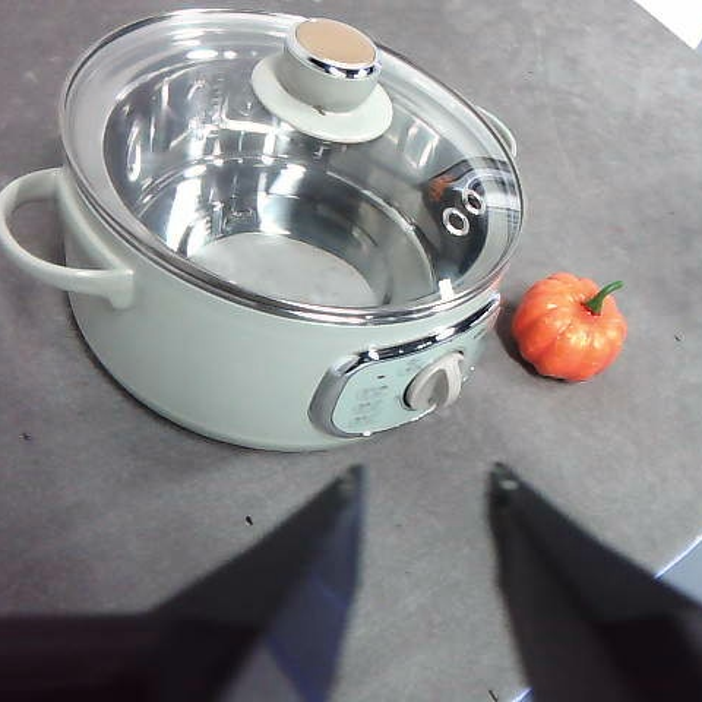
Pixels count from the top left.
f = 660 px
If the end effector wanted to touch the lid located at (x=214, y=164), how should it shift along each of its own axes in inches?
5.4 in left, 1.4 in up, 12.9 in forward
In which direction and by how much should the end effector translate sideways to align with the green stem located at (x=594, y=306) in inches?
4.8 in right
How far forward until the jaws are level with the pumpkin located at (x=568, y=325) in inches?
around 13.2 in
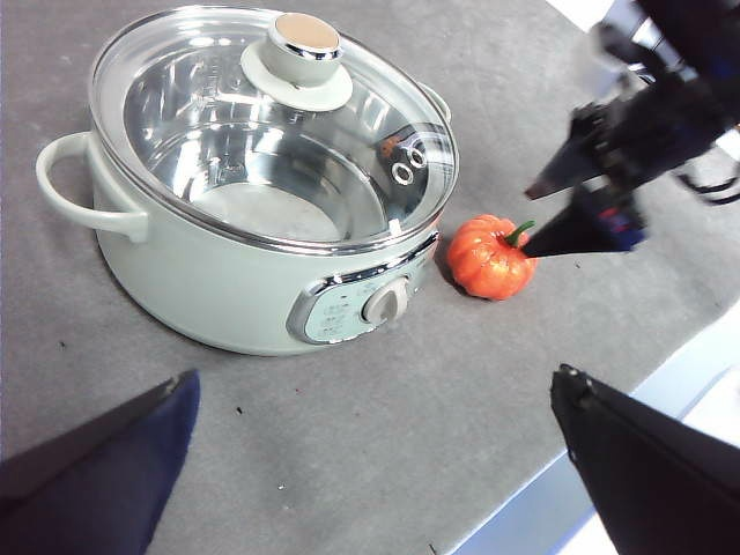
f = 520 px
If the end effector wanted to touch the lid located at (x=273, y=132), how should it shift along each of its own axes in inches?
3.6 in left, 1.2 in up, 13.9 in forward
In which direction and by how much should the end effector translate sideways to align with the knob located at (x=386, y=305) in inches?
0.2 in right
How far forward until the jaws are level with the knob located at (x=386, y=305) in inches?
around 8.1 in
